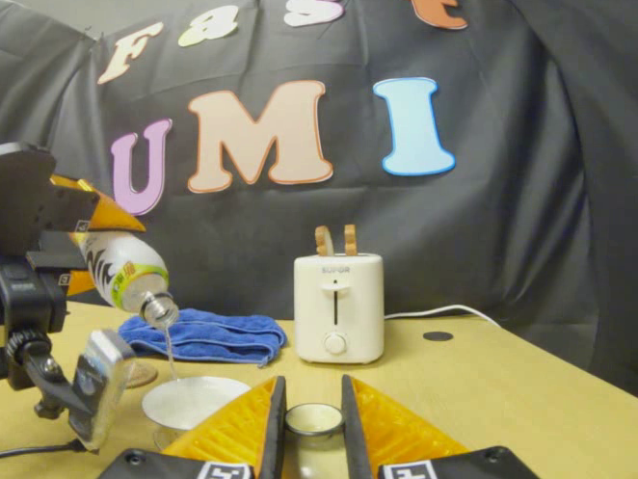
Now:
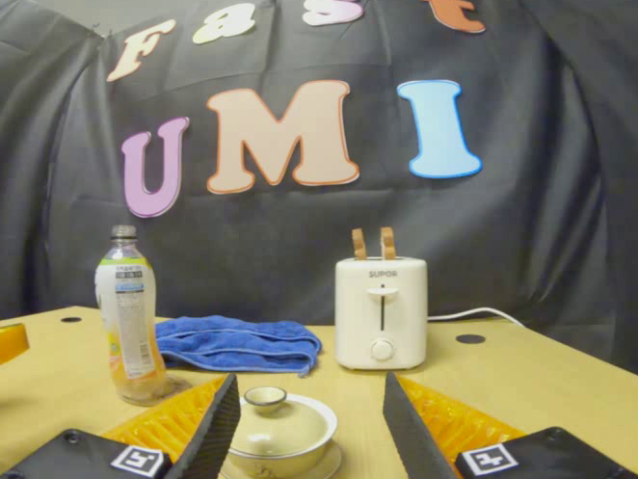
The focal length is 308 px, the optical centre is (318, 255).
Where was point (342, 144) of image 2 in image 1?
[317, 143]
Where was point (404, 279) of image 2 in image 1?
[357, 274]
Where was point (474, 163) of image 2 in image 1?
[448, 160]
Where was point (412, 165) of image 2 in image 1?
[385, 163]
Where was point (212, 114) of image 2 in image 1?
[193, 116]
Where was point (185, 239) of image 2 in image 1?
[168, 236]
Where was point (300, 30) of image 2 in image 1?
[281, 31]
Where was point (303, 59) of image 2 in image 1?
[282, 60]
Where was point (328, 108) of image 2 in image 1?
[303, 108]
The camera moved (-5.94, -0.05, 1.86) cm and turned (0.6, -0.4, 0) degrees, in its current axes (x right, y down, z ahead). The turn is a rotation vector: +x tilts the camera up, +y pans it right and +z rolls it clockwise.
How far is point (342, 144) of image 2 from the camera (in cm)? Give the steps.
Match in image 1: (317, 143)
Lens distortion: too large to triangulate
Depth by eye: about 75.0 cm
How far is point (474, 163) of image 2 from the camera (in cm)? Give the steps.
Match in image 1: (448, 160)
Lens distortion: too large to triangulate
Depth by eye: about 66.3 cm
